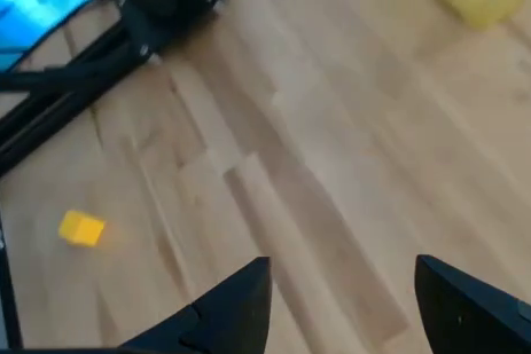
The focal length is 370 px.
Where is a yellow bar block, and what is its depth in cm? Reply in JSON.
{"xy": [82, 227], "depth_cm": 41.9}
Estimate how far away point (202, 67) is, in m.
0.461
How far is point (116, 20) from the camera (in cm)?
54.2
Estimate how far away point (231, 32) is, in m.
0.461
